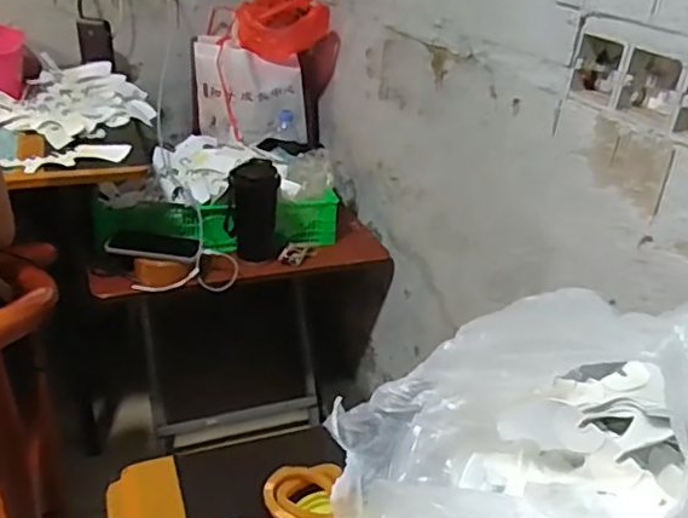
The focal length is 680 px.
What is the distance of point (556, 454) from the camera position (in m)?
0.509

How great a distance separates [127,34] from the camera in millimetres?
1572

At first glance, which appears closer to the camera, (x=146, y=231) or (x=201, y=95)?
(x=146, y=231)

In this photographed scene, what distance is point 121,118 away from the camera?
1.350 meters

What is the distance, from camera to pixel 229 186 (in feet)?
4.179

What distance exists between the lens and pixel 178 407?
66.10 inches

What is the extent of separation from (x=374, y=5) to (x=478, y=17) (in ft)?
1.244

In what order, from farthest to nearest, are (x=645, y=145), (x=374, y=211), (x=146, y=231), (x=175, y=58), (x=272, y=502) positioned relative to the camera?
(x=175, y=58) → (x=374, y=211) → (x=146, y=231) → (x=645, y=145) → (x=272, y=502)

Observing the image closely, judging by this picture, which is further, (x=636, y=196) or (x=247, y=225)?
(x=247, y=225)

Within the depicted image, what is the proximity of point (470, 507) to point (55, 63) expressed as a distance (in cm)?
143.0

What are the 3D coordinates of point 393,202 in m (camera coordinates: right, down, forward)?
(0.101, -0.115, 1.391)

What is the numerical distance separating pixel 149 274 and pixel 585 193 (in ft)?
2.403

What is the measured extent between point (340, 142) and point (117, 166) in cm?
61.9

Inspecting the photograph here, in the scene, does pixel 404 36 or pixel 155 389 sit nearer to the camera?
pixel 404 36

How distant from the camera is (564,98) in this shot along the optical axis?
2.922ft

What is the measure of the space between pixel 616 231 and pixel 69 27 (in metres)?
1.272

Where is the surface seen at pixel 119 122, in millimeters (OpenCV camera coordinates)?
(-442, -267, 1333)

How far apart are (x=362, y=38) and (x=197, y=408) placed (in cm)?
97.2

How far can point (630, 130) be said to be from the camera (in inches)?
31.26

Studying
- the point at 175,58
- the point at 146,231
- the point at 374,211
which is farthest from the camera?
the point at 175,58

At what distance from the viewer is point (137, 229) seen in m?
1.275

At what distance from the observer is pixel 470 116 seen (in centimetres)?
108.8

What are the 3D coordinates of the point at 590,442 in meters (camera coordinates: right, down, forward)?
(0.172, 0.128, 0.473)
